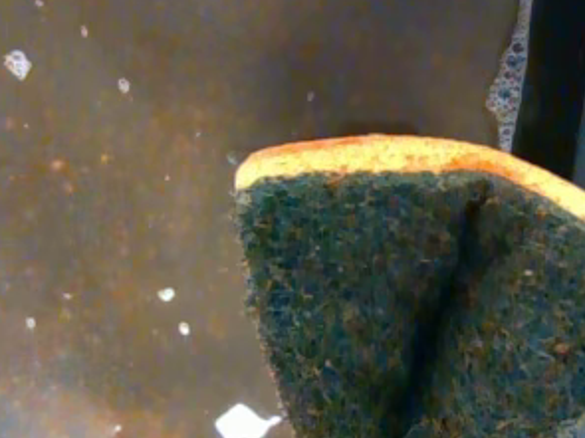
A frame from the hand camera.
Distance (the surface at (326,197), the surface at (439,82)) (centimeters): 10.4
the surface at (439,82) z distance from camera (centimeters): 16.4
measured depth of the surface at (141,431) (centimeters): 18.2
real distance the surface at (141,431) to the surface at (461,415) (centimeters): 13.0
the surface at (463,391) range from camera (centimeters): 7.2
